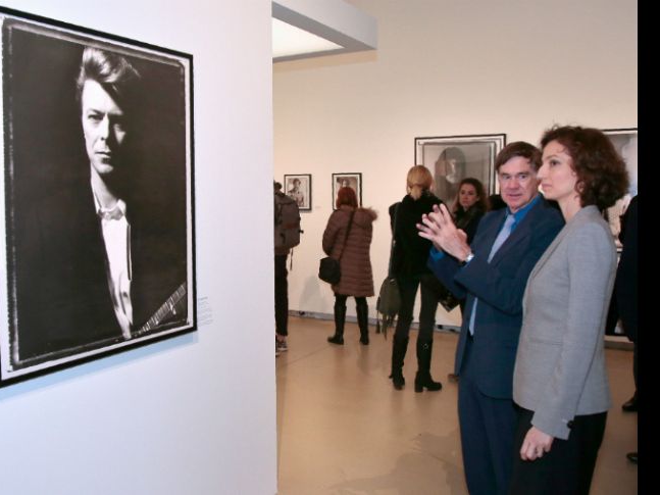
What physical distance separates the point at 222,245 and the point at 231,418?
961mm

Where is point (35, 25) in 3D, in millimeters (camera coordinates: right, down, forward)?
(-1024, -772, 2070)

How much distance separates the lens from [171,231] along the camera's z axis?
2730mm

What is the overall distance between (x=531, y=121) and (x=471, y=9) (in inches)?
73.1

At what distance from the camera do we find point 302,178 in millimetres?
10216

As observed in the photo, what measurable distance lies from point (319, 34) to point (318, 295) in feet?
20.3

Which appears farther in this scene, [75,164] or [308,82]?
[308,82]

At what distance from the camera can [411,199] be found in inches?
242

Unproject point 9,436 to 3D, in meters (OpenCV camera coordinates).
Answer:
(-1.13, 0.67, 2.10)

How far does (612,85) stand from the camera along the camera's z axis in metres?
8.00

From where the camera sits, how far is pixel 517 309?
113 inches

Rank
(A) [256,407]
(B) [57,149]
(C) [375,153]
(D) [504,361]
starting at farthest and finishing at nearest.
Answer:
(C) [375,153], (A) [256,407], (D) [504,361], (B) [57,149]

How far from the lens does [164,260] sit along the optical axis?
106 inches

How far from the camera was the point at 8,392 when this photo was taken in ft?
6.89

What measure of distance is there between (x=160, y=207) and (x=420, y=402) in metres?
4.08

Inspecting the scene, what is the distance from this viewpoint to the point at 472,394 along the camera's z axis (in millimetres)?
3156

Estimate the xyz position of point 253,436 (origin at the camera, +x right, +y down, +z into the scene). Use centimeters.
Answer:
(-45, 110, 352)

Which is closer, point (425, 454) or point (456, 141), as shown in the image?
point (425, 454)

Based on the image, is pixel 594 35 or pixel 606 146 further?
pixel 594 35

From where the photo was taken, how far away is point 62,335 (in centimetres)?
223

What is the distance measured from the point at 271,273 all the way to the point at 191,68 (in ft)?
4.38

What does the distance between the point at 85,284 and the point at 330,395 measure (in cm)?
421

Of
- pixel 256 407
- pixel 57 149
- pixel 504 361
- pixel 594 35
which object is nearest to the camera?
pixel 57 149
